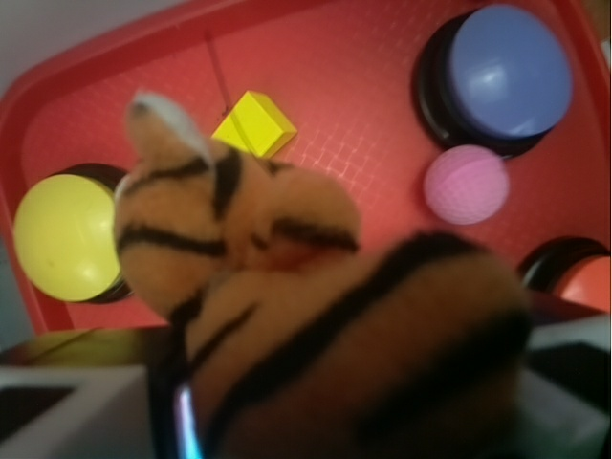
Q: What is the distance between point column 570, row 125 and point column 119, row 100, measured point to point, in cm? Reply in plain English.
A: From point column 570, row 125 to point column 119, row 100 it is 29.2 centimetres.
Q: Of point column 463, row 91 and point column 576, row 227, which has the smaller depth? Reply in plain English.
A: Of point column 463, row 91 and point column 576, row 227, the camera is closer to point column 463, row 91.
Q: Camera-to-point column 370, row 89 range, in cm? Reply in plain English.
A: From the viewpoint of this photo, point column 370, row 89 is 19.0 centimetres away.
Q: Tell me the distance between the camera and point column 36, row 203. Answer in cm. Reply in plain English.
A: The picture puts point column 36, row 203 at a depth of 17.4 centimetres.
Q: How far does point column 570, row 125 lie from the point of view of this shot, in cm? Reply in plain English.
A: Measured from the camera, point column 570, row 125 is 18.6 centimetres away.
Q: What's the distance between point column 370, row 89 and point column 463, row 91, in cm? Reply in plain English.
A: Going straight from point column 370, row 89 to point column 463, row 91 covers 5.5 centimetres.
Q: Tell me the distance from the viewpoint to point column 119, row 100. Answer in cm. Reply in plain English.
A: Relative to the camera, point column 119, row 100 sits at a depth of 19.7 centimetres.
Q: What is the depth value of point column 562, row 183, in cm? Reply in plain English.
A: Point column 562, row 183 is at a depth of 18.9 centimetres.
